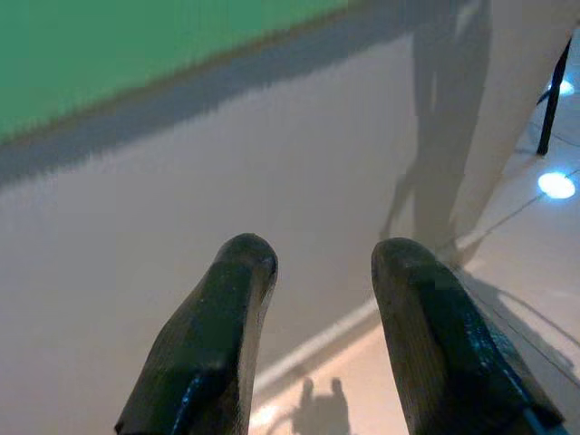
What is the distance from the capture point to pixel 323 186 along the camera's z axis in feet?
1.23

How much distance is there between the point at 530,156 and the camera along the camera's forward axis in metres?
0.93

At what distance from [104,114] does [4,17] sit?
0.06m

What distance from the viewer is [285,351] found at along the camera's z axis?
65.2 centimetres

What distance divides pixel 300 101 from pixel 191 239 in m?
0.15

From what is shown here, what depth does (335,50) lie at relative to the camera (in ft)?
0.89

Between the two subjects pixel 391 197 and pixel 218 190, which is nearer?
pixel 218 190

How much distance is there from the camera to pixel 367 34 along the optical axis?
279 millimetres

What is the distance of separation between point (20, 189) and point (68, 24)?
9.9 cm

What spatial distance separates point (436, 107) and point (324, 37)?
19.4 centimetres

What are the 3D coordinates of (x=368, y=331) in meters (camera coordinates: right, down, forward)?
(0.145, 0.220, 0.712)

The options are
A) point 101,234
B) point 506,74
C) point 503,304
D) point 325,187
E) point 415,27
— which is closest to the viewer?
point 101,234

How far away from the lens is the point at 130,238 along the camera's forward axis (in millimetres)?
277

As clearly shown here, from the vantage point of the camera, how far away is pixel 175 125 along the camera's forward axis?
0.775 feet

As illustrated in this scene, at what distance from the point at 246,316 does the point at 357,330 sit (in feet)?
2.26

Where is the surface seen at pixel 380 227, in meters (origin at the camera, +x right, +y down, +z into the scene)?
(0.121, 0.014, 0.514)

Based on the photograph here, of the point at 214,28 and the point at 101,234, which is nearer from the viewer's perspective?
the point at 214,28

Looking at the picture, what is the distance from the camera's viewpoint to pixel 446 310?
2.59 inches

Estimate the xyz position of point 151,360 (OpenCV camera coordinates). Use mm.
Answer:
(-24, 24, 62)

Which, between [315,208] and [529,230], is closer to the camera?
[315,208]

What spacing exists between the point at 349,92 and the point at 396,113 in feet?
0.26

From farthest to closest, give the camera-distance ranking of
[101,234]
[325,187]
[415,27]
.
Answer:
[325,187] → [415,27] → [101,234]

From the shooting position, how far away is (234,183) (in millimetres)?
302
